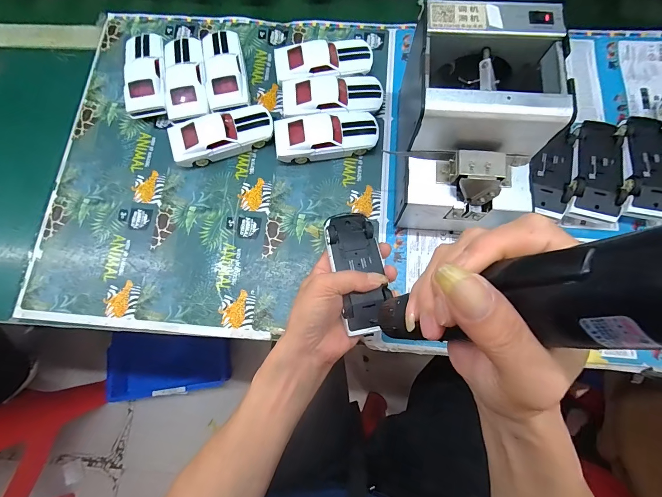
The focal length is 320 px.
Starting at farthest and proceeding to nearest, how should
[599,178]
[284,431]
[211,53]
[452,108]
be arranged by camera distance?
[211,53]
[599,178]
[284,431]
[452,108]

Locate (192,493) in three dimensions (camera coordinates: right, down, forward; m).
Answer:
(-0.131, 0.232, 0.301)

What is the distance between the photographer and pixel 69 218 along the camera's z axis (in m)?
0.41

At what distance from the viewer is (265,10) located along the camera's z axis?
1.716 feet

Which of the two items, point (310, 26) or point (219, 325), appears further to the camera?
point (310, 26)

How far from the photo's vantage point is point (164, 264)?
0.39 metres

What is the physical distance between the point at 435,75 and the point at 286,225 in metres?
0.23

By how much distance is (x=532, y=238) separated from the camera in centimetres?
14.0

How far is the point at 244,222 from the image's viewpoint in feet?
1.31

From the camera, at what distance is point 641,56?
438mm

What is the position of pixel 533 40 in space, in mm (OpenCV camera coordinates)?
(182, -186, 285)

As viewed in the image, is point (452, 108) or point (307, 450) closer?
point (452, 108)

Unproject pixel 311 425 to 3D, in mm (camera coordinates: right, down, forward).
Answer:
(-30, 279, 501)

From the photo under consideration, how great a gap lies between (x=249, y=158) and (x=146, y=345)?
930 mm

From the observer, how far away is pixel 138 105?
41.3 centimetres

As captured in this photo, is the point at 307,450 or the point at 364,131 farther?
the point at 307,450

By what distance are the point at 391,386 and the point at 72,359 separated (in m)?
1.09

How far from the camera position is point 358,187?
1.337 feet

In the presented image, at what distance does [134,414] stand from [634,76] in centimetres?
146.5

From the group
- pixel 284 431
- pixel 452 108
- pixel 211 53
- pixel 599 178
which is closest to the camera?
pixel 452 108

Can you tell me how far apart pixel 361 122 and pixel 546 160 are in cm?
22.2

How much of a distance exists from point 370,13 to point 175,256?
49.4cm

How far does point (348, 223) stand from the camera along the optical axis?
0.35 metres
